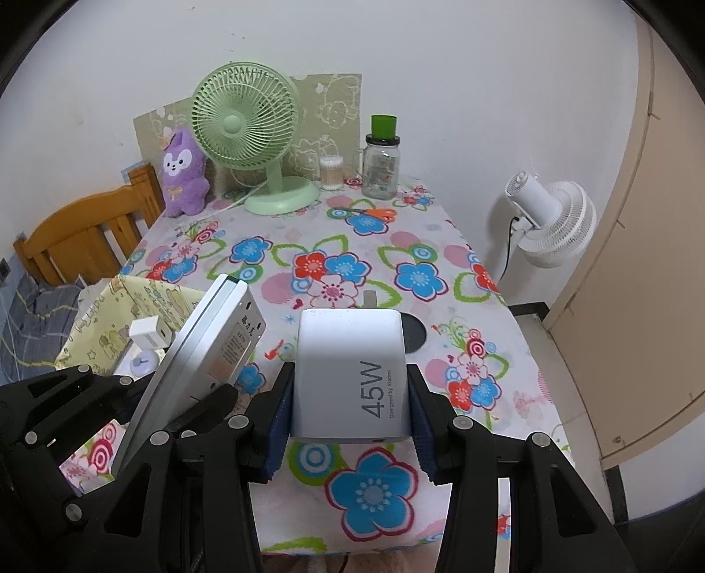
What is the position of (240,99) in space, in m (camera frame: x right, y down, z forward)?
(-0.180, -0.331, 0.326)

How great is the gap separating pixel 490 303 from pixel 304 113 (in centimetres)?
58.0

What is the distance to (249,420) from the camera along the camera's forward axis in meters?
0.078

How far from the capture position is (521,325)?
1.263 m

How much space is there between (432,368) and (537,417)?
0.152 m

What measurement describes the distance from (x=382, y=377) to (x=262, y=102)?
447 mm

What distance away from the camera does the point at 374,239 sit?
18.52 inches

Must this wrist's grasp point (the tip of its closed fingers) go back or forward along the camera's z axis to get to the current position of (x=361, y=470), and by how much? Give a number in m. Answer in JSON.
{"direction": "forward", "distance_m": 0.095}

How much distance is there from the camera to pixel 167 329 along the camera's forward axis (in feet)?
0.964

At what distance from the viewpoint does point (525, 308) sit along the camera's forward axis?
49.11 inches

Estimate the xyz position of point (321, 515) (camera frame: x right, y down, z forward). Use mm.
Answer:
(-26, 196, 192)

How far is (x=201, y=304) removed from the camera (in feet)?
0.390

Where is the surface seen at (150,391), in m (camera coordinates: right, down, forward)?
(-0.091, 0.040, 0.093)

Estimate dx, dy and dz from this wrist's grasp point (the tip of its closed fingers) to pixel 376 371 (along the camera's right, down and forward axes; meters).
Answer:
(0.009, -0.009, -0.025)

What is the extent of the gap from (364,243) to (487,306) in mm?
228

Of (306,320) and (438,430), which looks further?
(306,320)

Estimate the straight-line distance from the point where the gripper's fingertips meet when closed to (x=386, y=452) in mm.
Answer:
158

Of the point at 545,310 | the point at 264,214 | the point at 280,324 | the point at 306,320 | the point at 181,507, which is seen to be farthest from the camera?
the point at 545,310

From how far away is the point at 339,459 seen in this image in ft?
0.760

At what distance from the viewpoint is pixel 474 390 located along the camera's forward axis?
0.278 m

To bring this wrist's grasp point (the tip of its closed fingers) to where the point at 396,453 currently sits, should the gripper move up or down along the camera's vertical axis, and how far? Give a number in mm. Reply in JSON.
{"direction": "down", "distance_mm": 113}

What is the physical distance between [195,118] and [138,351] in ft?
1.362

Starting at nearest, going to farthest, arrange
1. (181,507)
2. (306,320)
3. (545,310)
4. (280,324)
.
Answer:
(181,507) → (306,320) → (280,324) → (545,310)

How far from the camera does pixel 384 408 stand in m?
0.096

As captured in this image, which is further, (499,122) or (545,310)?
(545,310)

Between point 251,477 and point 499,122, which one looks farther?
point 499,122

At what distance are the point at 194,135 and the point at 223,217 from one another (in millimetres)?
206
